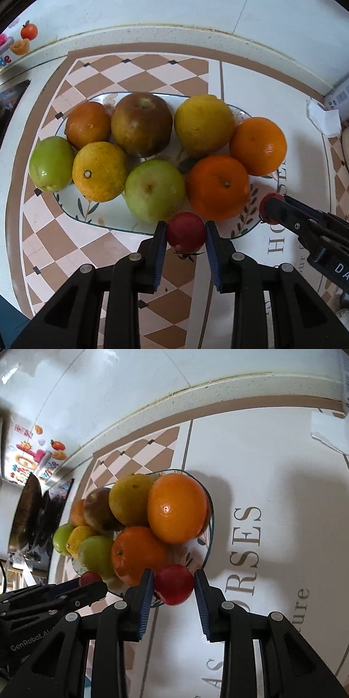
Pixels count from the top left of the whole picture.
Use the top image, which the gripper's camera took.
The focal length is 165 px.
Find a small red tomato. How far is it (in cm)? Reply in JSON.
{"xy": [185, 235], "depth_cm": 11.1}
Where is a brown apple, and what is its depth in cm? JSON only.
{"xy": [142, 124], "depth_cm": 13.5}
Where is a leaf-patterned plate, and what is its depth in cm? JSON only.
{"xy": [109, 223], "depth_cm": 15.0}
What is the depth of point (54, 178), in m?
0.120
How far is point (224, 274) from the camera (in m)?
0.071
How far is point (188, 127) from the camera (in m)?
0.148
